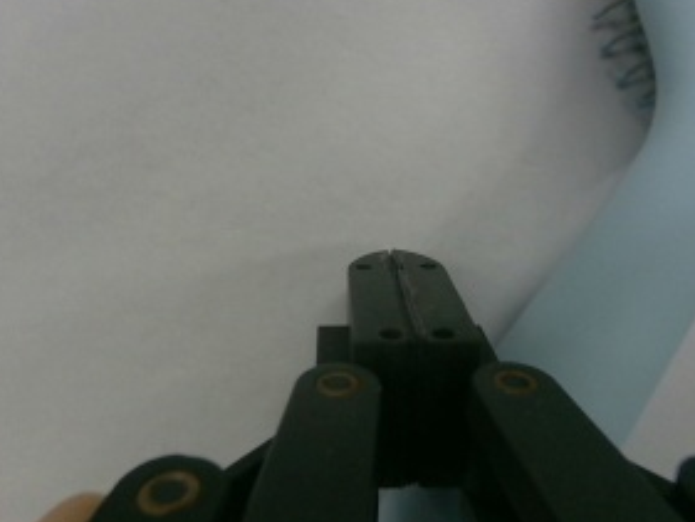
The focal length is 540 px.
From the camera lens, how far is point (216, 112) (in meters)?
0.119

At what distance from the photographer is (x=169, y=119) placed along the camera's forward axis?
0.119 metres

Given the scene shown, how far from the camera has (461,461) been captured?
0.248 feet

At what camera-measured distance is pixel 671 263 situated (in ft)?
0.252

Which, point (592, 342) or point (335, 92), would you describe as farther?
point (335, 92)

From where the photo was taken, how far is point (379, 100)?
0.119 meters

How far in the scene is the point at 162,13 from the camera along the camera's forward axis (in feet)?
0.395

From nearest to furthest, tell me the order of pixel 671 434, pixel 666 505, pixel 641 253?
pixel 666 505
pixel 641 253
pixel 671 434

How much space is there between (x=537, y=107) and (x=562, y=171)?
1.5cm

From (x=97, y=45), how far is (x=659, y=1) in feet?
0.375

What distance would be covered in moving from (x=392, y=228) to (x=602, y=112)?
0.174ft

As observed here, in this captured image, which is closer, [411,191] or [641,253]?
[641,253]

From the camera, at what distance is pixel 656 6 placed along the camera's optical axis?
0.094m

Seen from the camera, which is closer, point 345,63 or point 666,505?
point 666,505

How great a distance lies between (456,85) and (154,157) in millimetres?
69

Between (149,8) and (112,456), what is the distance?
100mm

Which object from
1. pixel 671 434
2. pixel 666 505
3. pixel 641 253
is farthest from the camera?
pixel 671 434

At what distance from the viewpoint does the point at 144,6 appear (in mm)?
121

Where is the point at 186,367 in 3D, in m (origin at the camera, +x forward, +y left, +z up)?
(0.117, 0.035, -0.023)

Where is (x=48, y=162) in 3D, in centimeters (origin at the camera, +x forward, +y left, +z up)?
(12.0, 6.7, 2.2)

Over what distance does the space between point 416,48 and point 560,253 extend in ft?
0.181

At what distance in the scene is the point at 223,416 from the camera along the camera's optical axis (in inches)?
4.59

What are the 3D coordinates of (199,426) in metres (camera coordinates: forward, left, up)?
(0.117, 0.032, -0.036)
